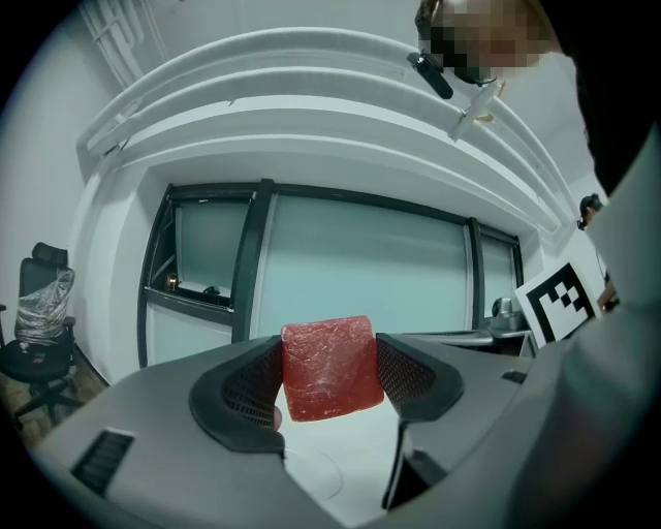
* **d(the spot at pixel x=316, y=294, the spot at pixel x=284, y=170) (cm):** 77.3
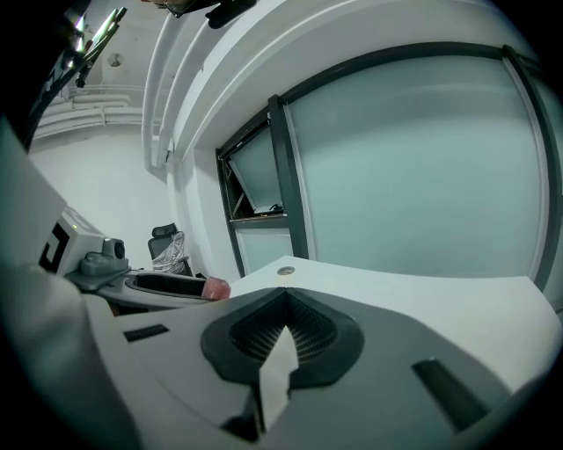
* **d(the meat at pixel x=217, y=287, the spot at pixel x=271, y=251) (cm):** 112.8
